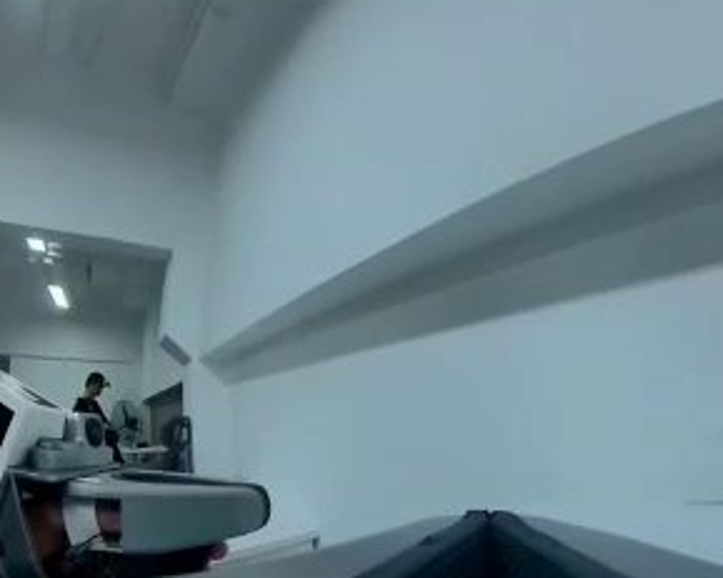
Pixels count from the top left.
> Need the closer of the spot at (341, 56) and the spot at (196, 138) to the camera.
the spot at (341, 56)
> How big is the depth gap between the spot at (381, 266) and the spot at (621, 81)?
46.7 cm
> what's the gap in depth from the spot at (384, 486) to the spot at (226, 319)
84.7 cm
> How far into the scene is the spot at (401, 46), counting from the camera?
88.1 cm
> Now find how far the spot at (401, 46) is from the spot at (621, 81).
64.4 cm
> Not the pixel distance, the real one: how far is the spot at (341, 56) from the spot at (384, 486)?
130.7 cm
